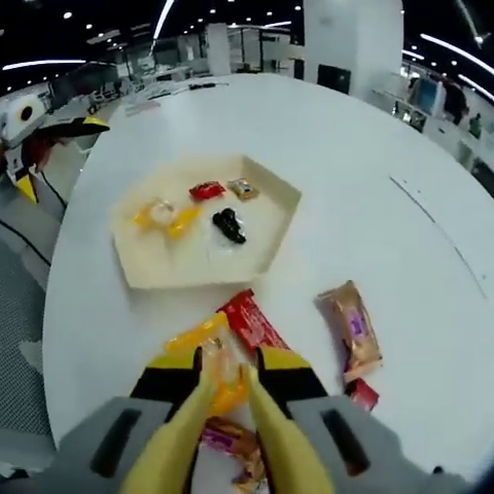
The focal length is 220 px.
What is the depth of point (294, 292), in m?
0.190
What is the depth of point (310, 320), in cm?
17.2
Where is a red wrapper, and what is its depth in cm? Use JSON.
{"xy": [253, 320], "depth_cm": 16.3}
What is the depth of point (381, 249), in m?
0.211
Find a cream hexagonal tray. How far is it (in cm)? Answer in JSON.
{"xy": [255, 266], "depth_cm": 20.1}
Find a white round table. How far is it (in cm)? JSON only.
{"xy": [399, 135], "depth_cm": 46.1}
